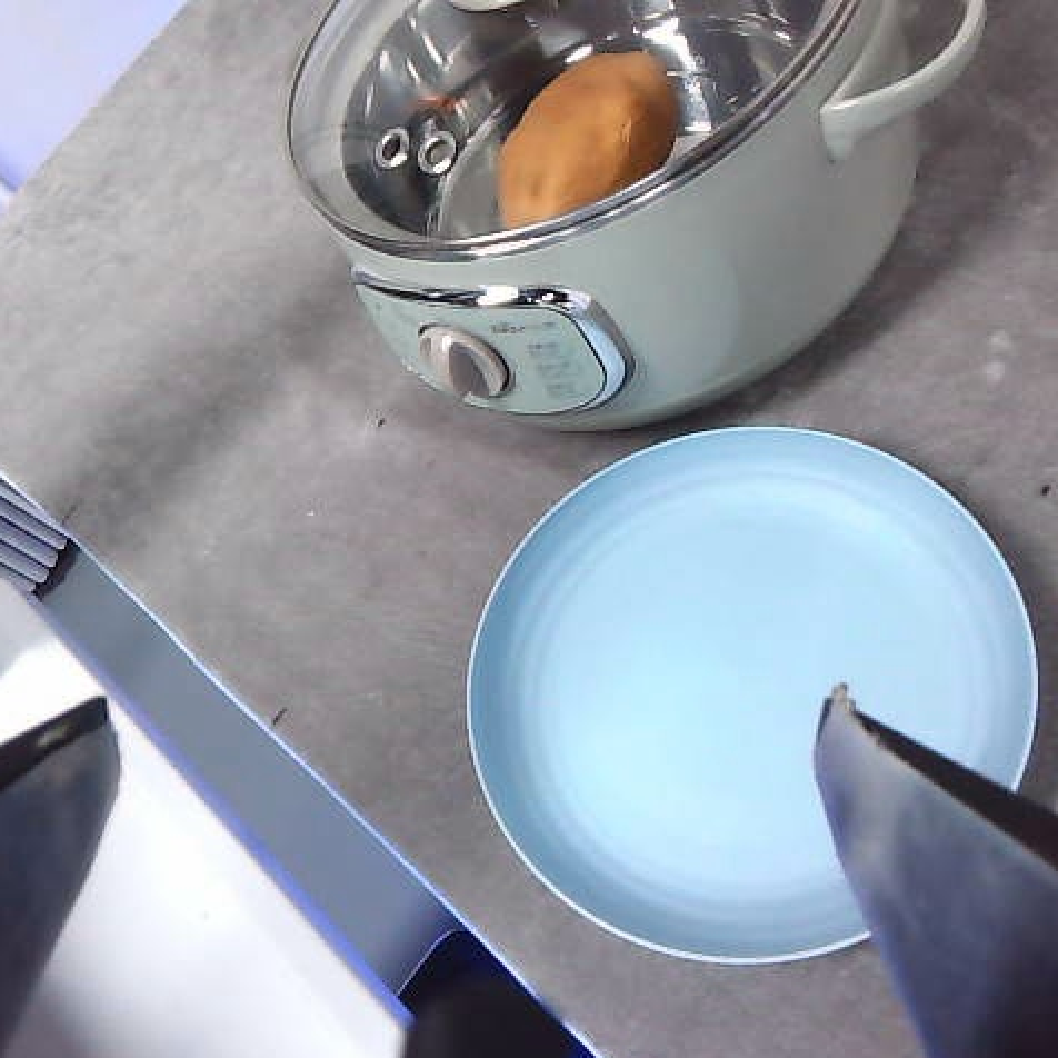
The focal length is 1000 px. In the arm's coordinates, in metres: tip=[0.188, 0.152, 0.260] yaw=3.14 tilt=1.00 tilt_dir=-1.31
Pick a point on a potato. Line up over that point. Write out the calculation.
Potato: at (587, 134)
Spot straight below the gripper: (750, 1003)
Error right in the picture ≈ -0.003 m
Error up in the picture ≈ 0.301 m
Picture right, in the arm's axes = (cos(yaw), sin(yaw)) = (cos(3.14), sin(3.14)) = (-1.000, 0.002)
Picture up, in the arm's axes = (-sin(yaw), cos(yaw)) = (-0.002, -1.000)
Move = error right × picture right + error up × picture up = -0.003 × (-1.000, 0.002) + 0.301 × (-0.002, -1.000) = (0.002, -0.301) m
Goal = tip + move = (0.188, 0.152) + (0.002, -0.301) = (0.190, -0.149) m
Length of the move = √(0.002² + (-0.301)²) = 0.301 m
Lined up before the move (within 0.02 m)? 0.301 ≥ 0.02, so no
